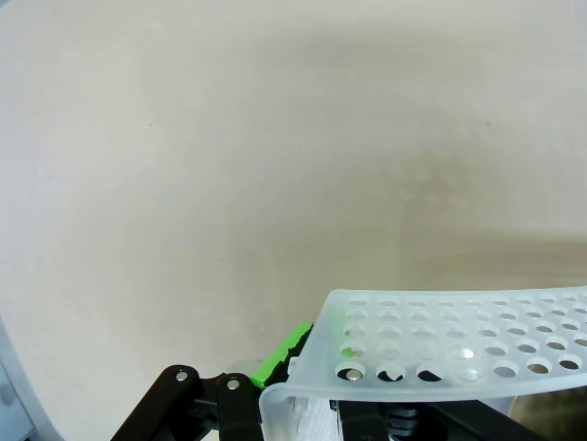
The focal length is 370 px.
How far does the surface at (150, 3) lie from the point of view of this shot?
Approximately 18.0 centimetres.
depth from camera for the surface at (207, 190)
Approximately 20.2 centimetres.
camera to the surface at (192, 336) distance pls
Approximately 23.9 centimetres.
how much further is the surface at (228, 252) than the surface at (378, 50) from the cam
Approximately 5.7 centimetres.
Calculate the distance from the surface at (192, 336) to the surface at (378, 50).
Approximately 20.7 centimetres.
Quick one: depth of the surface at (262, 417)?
Approximately 8.8 centimetres.
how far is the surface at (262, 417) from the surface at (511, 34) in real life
Approximately 17.3 centimetres.
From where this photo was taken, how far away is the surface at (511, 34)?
Approximately 12.9 centimetres.
